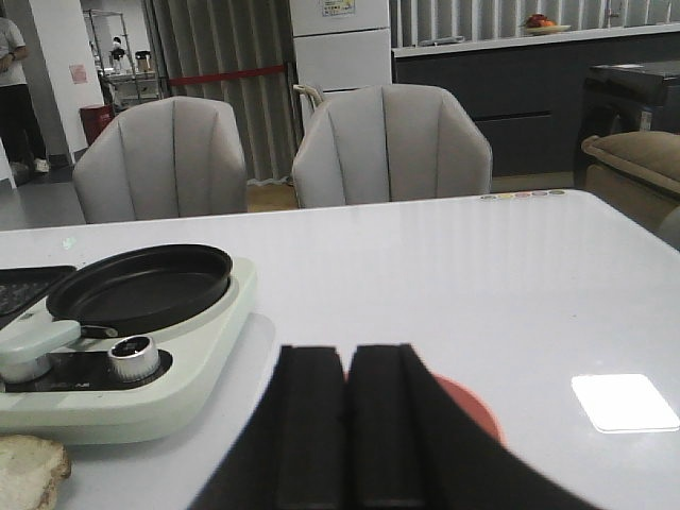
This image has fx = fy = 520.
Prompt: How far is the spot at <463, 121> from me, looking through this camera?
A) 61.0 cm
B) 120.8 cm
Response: B) 120.8 cm

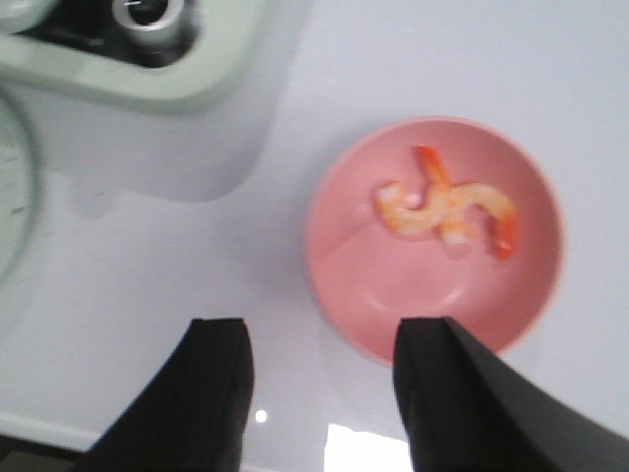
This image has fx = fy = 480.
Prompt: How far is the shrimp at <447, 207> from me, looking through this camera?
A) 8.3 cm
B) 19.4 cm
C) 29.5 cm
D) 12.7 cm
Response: C) 29.5 cm

